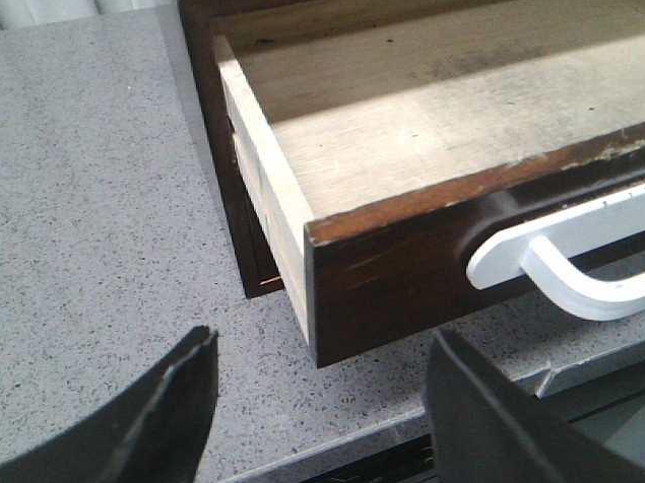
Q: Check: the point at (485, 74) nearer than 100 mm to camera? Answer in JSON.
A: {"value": false}
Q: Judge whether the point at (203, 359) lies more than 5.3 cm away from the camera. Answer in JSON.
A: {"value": true}
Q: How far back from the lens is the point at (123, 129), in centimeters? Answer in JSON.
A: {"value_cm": 49.1}
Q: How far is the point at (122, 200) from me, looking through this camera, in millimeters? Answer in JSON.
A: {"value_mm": 425}
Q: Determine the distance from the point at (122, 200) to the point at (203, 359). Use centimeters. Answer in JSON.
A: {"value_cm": 36.1}
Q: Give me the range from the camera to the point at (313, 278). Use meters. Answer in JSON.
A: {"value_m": 0.149}
